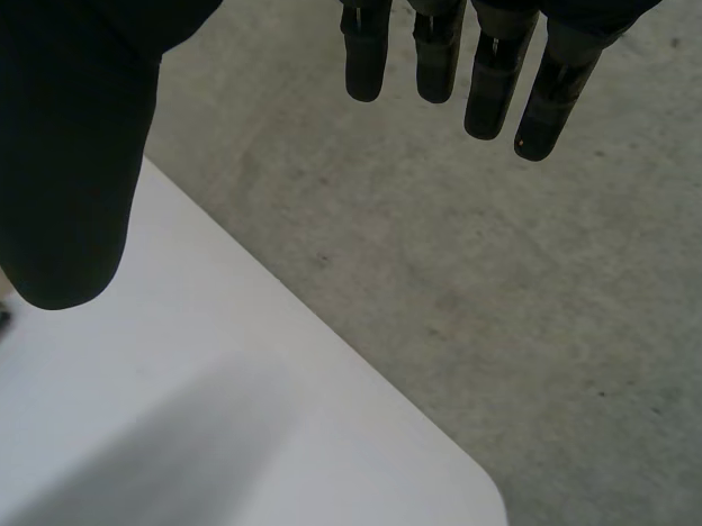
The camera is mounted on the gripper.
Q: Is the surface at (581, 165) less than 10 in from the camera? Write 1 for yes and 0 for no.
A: 0
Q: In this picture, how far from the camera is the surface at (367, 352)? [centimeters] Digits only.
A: 70.2
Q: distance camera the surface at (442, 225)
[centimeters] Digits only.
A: 64.3
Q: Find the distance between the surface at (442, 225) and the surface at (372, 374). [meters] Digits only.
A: 0.248
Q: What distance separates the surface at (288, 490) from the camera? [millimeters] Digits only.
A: 381
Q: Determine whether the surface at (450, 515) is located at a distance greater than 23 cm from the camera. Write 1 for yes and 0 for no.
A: 1
